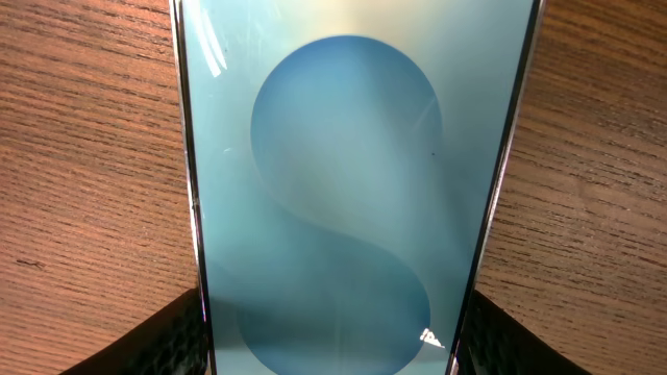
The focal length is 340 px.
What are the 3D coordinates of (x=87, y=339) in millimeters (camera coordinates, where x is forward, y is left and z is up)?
(101, 75, -46)

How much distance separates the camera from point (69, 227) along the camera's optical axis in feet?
0.287

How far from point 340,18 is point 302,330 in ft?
0.247

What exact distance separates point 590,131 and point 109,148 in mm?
112

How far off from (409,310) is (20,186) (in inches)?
4.05

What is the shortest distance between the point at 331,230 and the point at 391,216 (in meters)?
0.014

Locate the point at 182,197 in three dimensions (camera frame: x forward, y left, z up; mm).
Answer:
(84, 38, -2)

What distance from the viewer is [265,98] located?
68 mm

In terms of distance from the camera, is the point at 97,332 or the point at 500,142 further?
the point at 97,332

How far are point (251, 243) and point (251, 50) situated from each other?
0.042 meters

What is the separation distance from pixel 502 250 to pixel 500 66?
0.155 feet

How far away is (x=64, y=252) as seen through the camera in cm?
9.0

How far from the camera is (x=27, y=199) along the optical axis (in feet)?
0.278

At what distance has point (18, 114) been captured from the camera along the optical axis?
77 millimetres

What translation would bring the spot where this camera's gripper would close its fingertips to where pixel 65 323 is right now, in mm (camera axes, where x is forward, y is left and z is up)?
(4, 79, -6)

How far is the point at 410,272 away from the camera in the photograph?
8.3 cm

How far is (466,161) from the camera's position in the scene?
7.3 centimetres

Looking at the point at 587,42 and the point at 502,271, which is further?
the point at 502,271

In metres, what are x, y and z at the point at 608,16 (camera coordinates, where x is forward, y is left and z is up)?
(0.069, -0.056, 0.035)

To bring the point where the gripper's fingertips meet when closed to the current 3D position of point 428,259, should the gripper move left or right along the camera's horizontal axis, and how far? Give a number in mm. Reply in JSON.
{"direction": "right", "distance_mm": 24}

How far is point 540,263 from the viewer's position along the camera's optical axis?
89 mm

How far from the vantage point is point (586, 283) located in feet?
0.300

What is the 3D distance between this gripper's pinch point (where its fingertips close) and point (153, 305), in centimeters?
5.1

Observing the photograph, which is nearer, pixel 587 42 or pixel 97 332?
pixel 587 42
